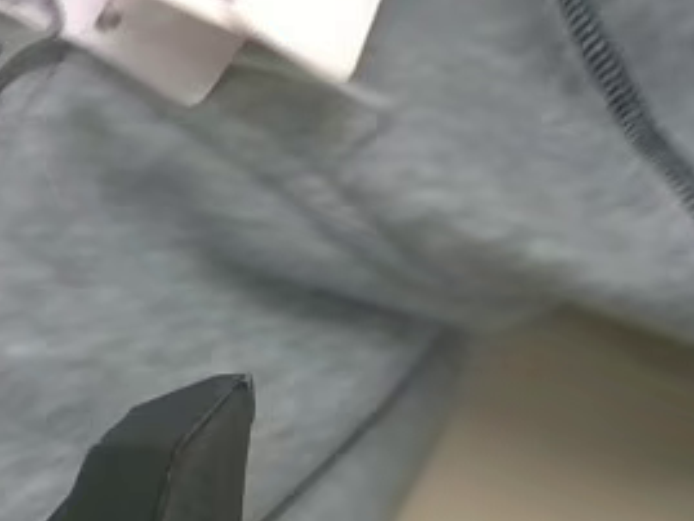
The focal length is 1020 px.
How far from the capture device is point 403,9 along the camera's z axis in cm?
16.6

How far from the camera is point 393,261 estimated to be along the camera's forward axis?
0.15m

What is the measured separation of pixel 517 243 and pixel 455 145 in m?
0.02

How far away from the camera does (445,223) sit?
14.8cm

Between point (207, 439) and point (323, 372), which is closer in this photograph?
point (207, 439)

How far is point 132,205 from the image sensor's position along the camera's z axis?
0.496 feet

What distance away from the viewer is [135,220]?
15.1 cm

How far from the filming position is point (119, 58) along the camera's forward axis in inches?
6.00

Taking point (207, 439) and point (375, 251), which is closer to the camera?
point (207, 439)

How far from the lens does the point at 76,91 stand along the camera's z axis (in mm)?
151

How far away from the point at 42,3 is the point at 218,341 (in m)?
0.06

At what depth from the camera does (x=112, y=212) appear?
0.15 m

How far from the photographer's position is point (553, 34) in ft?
0.54

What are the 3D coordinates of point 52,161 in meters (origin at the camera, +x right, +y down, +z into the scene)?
(-0.042, -0.014, 0.149)

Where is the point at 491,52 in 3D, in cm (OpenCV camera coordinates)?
(2.3, -3.3, 16.4)

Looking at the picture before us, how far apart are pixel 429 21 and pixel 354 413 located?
6.4 centimetres

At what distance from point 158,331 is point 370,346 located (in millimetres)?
34

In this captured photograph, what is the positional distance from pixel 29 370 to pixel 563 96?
9.0 centimetres

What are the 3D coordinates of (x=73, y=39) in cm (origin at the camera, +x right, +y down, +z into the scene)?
(-4.0, -3.2, 15.4)
